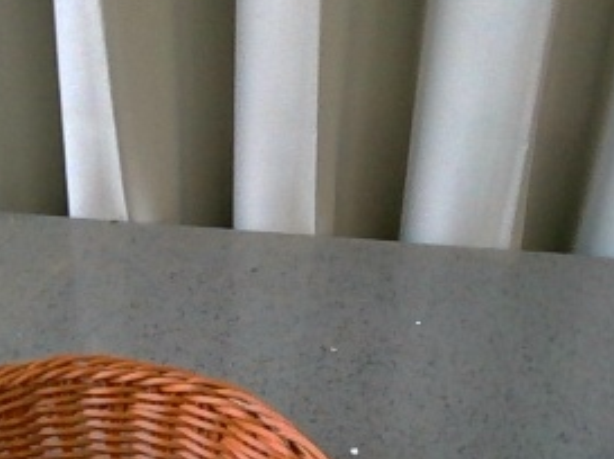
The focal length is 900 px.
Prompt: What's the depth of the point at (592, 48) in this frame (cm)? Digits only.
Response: 65.7

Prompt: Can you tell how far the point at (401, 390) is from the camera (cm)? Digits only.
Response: 52.5

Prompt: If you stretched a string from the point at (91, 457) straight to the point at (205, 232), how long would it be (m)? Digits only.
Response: 0.301

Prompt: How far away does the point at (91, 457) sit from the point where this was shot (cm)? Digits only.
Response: 40.4

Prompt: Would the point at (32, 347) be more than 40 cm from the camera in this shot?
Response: Yes.

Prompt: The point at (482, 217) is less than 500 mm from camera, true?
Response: No.

